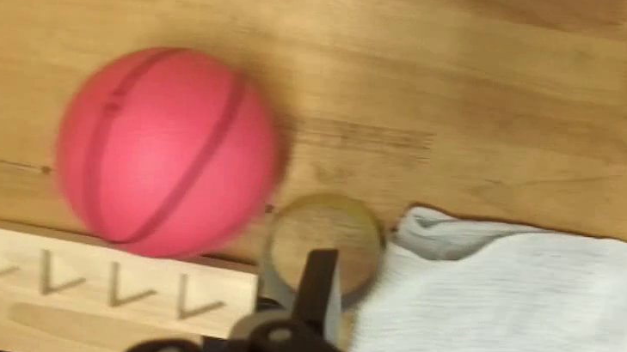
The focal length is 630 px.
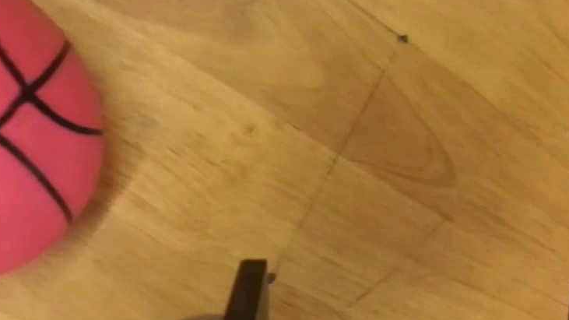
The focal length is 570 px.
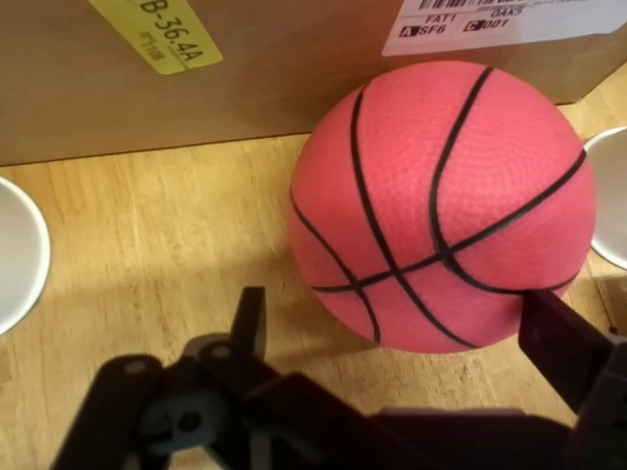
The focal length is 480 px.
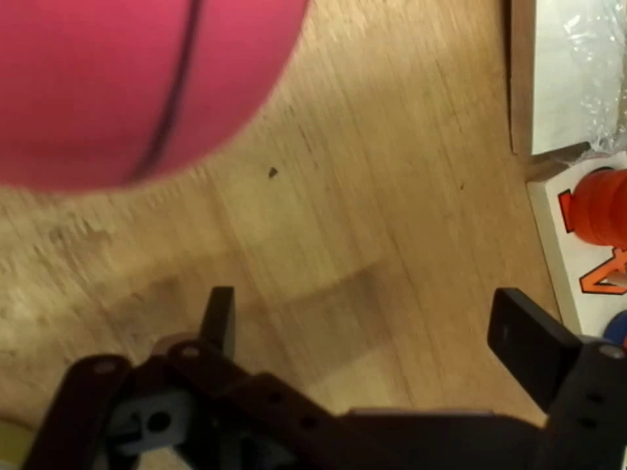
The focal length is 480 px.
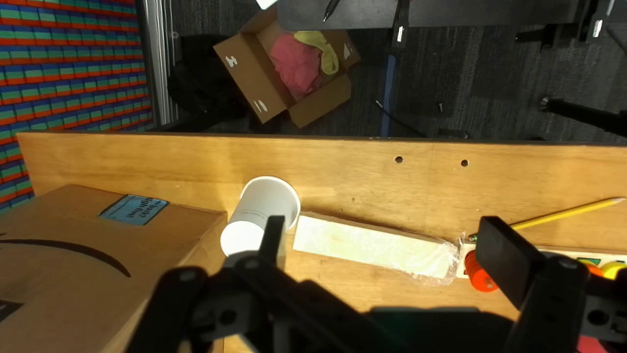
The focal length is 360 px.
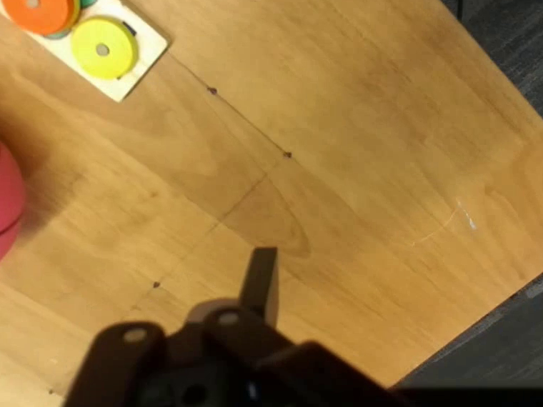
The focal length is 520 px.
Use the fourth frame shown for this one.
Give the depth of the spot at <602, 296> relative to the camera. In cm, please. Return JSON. {"result_cm": 26.3}
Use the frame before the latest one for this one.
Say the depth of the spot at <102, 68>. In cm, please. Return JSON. {"result_cm": 111.2}
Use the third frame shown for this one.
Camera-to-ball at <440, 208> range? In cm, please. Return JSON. {"result_cm": 14.2}
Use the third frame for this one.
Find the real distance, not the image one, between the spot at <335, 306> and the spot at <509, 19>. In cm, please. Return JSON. {"result_cm": 12.2}
